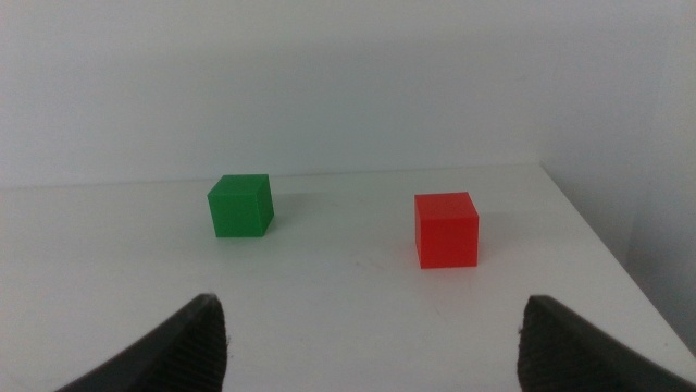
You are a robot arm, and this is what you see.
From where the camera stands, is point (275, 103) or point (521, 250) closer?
point (521, 250)

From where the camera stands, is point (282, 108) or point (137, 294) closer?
point (137, 294)

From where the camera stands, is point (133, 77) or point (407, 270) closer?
point (407, 270)

